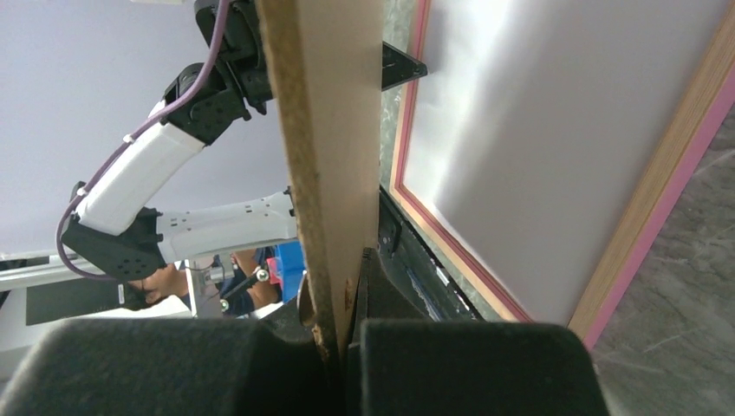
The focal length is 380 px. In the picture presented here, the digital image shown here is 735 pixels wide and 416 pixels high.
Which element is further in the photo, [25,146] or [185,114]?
[25,146]

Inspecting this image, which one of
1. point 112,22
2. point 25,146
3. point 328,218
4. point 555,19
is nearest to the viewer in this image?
point 328,218

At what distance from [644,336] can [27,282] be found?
1.093 meters

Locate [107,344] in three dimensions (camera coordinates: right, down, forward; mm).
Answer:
(-23, 12, 32)

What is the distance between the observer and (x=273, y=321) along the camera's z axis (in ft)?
0.245

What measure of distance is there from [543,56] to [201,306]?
3.470 ft

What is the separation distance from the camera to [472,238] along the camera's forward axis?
42.2 cm

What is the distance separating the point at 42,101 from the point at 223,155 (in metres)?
0.317

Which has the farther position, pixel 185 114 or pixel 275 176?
pixel 275 176

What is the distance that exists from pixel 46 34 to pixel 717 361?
36.27 inches

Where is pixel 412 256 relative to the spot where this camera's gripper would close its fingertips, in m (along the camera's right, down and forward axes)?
(0.063, 0.058, 0.419)

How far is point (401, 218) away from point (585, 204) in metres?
0.318

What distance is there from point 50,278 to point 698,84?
1.117 m

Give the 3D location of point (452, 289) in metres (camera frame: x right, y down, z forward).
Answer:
(0.099, 0.106, 0.478)

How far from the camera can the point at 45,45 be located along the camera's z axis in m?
0.622

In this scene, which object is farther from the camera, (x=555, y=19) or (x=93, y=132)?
(x=93, y=132)

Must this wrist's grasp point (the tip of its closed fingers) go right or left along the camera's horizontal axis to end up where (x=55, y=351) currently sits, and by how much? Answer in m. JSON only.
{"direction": "left", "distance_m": 0.021}

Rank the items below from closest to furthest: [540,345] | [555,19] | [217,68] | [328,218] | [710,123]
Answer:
[540,345]
[328,218]
[710,123]
[555,19]
[217,68]

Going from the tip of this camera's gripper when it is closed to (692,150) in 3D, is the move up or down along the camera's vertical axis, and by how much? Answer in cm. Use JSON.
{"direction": "up", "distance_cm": 5.2}

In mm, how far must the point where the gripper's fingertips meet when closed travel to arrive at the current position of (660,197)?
210

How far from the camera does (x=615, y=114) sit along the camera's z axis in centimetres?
25.7

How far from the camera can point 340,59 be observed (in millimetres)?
78

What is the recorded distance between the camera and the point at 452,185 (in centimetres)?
44.5

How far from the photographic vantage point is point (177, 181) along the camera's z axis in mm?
817

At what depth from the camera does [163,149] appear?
0.427m

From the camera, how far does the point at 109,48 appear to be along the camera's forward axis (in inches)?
25.50

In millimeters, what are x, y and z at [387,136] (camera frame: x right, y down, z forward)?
(20, -111, 597)
